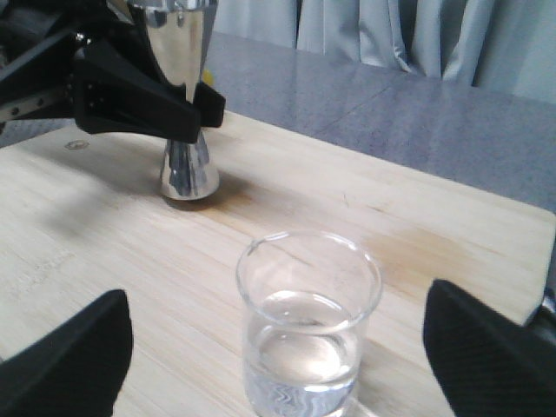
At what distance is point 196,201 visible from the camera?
28.5cm

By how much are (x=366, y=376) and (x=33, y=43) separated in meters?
0.24

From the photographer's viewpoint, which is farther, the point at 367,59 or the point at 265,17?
the point at 265,17

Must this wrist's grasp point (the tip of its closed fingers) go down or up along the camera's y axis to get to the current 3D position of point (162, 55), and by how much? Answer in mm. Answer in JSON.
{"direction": "up", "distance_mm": 108}

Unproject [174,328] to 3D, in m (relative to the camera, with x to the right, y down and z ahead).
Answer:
(-0.048, 0.058, 0.190)

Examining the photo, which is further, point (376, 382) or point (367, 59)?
point (367, 59)

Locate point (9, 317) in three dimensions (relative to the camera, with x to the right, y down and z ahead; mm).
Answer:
(-122, 53, 193)

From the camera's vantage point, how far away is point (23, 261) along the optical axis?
227mm

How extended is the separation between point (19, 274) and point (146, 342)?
0.09m

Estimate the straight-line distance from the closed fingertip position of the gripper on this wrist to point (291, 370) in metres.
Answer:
0.07

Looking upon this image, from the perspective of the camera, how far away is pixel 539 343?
0.268ft

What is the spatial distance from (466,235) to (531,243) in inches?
1.50

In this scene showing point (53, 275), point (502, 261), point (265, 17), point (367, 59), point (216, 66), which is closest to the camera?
point (53, 275)

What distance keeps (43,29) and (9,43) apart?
0.02 meters

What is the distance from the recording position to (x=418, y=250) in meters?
0.25

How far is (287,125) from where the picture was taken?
44.3 cm

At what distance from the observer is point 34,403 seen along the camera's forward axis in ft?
0.23

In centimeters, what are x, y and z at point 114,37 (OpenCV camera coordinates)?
(-10.0, -9.7, 25.7)

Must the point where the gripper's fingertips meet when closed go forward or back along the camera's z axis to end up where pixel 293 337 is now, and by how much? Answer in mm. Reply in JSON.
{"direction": "forward", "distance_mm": 71}

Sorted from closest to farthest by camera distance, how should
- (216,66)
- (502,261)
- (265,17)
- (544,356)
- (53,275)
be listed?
1. (544,356)
2. (53,275)
3. (502,261)
4. (216,66)
5. (265,17)

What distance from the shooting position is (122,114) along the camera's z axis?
252 millimetres

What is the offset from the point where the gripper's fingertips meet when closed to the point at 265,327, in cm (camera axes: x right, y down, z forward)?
(-0.8, 2.6, 7.5)

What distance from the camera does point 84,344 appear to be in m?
0.09

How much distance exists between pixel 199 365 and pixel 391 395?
0.08 meters

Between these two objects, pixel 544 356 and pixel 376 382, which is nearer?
pixel 544 356

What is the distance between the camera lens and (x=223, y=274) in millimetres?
222
